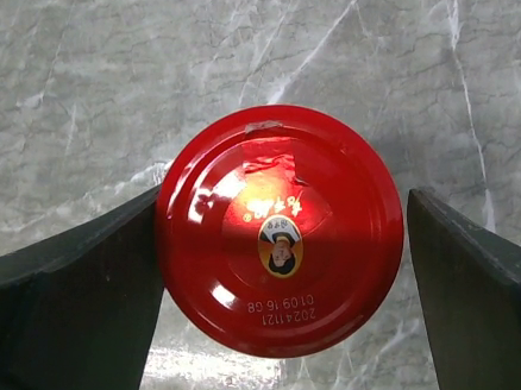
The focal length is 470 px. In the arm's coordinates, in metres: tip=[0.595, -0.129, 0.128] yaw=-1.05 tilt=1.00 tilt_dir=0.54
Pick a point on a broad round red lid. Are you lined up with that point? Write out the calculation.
Broad round red lid: pixel (281, 222)
Where the gripper would land if lowered straight down: (293, 197)
Error right in the image ≈ 0.000 m
Error up in the image ≈ -0.007 m
Image right, in the arm's axes = (cos(yaw), sin(yaw)) = (cos(-1.05), sin(-1.05)) = (0.498, -0.867)
Image up, in the arm's axes = (-sin(yaw), cos(yaw)) = (0.867, 0.498)
Move = error right × image right + error up × image up = 0.000 × (0.498, -0.867) + (-0.007) × (0.867, 0.498) = (-0.006, -0.003) m
Goal = tip + move = (0.595, -0.129) + (-0.006, -0.003) = (0.589, -0.132) m
Distance to move = √((-0.006)² + (-0.003)²) = 0.007 m
Lined up (within 0.02 m)? 0.007 < 0.02, so yes
